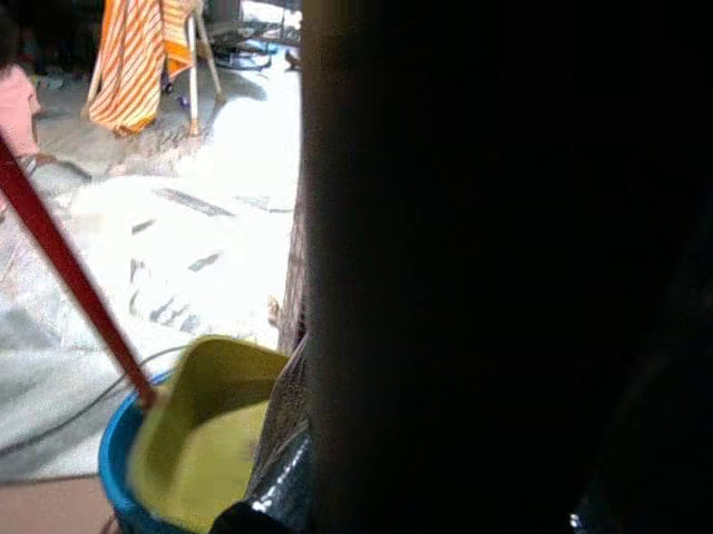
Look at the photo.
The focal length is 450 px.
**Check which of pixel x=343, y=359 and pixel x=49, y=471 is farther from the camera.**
pixel x=49, y=471

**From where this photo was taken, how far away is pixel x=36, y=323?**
40.9 inches

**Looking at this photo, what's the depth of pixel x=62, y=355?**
38.5 inches

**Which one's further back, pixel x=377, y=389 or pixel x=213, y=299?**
pixel x=213, y=299

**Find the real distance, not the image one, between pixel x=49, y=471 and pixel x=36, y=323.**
15.3 inches

